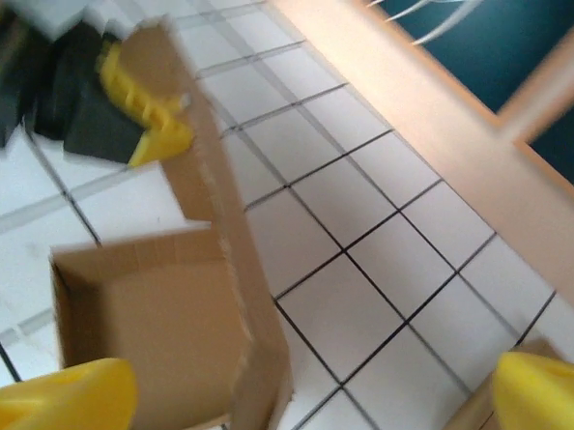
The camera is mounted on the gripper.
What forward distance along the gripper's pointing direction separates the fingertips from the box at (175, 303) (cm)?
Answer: 21.2
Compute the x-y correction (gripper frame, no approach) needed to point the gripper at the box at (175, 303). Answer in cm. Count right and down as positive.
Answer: -11.8, 13.6
